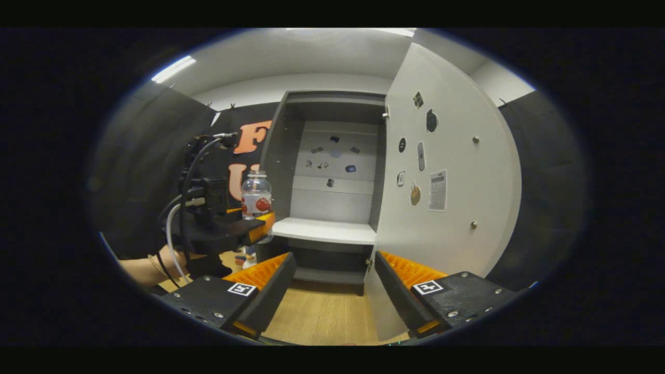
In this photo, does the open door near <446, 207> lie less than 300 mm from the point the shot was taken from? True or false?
True
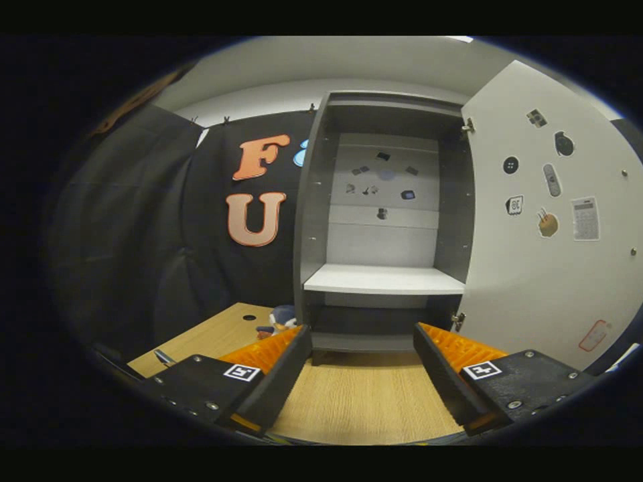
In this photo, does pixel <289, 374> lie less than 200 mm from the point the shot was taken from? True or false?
True
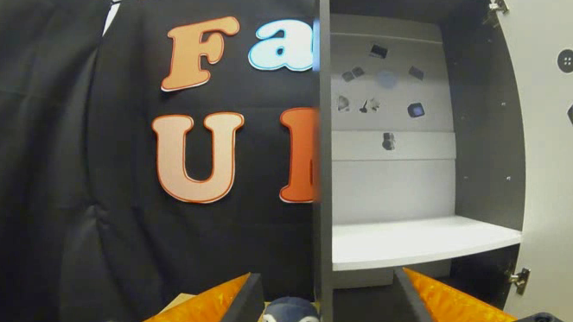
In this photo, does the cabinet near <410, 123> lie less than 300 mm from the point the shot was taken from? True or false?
False
